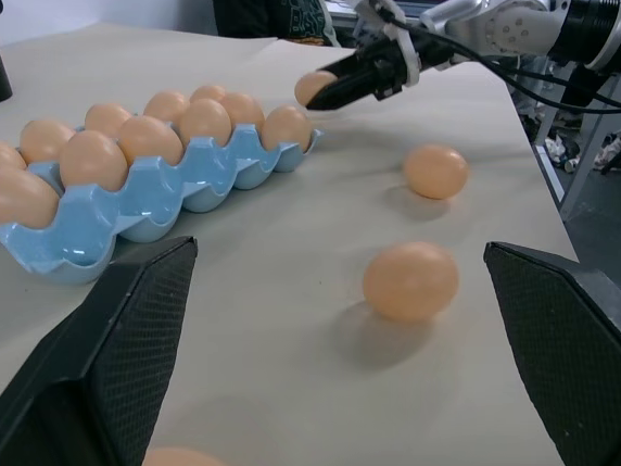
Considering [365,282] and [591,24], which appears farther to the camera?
[591,24]

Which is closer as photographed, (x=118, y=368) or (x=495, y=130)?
(x=118, y=368)

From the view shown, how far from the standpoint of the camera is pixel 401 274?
0.199m

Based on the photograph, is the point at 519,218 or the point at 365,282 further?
the point at 519,218

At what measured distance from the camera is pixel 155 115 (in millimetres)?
332

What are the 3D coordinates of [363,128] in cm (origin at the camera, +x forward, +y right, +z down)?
(43.3, 5.3, -10.6)

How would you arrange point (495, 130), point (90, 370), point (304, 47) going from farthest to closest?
point (304, 47), point (495, 130), point (90, 370)

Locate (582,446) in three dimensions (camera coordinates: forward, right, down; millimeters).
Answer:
(68, 44, 35)

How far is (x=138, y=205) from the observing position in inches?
9.92

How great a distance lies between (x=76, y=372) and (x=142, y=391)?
0.058ft

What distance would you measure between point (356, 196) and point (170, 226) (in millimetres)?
137

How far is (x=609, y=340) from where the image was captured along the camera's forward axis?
0.206 feet

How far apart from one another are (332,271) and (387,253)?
0.148 feet

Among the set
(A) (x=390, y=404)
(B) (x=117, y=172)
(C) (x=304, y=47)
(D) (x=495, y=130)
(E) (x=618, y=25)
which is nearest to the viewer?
(A) (x=390, y=404)

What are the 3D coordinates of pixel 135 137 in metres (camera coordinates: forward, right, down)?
(0.278, -0.115, -0.063)

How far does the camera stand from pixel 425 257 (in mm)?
201

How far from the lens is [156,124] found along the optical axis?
0.288m

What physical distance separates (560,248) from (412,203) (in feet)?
0.333

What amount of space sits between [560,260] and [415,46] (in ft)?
1.150

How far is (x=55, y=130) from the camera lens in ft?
0.915

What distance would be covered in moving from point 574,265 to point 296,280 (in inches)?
6.68

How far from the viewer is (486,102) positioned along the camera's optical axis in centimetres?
53.6

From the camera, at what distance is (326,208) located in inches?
12.00
